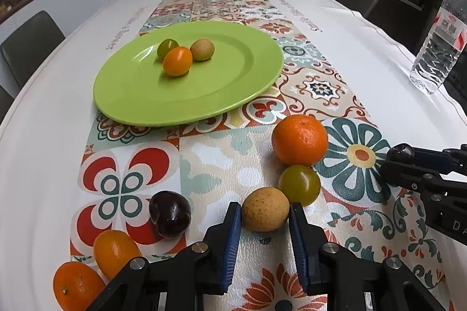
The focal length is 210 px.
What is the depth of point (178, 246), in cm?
11.5
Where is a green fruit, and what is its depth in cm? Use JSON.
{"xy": [298, 181], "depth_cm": 12.7}
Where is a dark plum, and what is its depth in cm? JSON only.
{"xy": [168, 207], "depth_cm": 10.9}
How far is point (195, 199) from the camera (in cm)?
13.5
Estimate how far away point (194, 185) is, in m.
0.141
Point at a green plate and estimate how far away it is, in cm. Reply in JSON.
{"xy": [132, 89], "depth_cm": 18.3}
